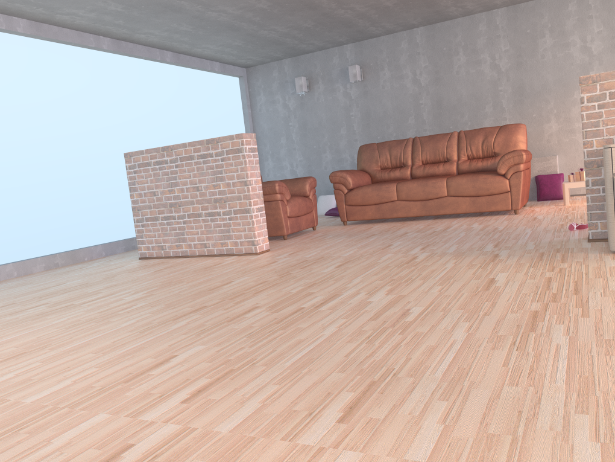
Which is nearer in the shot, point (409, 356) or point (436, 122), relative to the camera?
point (409, 356)

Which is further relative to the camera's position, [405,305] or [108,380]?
[405,305]

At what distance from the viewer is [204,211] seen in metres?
4.88

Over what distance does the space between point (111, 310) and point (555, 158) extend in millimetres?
5668

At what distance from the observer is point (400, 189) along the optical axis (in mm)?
5963

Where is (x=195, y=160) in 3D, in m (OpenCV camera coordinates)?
(-1.02, -0.63, 4.84)

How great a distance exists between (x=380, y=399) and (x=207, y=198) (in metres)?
3.62

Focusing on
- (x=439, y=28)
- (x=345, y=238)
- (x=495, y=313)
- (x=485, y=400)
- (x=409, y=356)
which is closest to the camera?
(x=485, y=400)

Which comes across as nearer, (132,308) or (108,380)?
(108,380)

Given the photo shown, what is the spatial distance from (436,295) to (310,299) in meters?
0.64

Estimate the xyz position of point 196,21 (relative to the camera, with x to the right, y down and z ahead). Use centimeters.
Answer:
(-124, -233, 595)

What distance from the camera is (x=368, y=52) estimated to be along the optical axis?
7702 mm

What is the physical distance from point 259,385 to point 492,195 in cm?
446

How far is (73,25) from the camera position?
5.61 meters

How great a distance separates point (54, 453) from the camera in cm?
138

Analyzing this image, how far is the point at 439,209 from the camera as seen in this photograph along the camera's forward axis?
581 cm

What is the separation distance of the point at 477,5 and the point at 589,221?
4.14m

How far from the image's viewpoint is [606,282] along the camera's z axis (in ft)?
7.94

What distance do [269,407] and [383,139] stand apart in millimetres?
6654

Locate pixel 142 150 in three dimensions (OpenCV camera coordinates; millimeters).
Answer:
(-1576, -766, 5110)

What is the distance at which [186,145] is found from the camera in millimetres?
4863

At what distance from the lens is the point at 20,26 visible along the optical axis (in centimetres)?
521

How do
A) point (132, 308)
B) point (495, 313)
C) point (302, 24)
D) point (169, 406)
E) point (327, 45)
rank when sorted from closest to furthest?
point (169, 406)
point (495, 313)
point (132, 308)
point (302, 24)
point (327, 45)
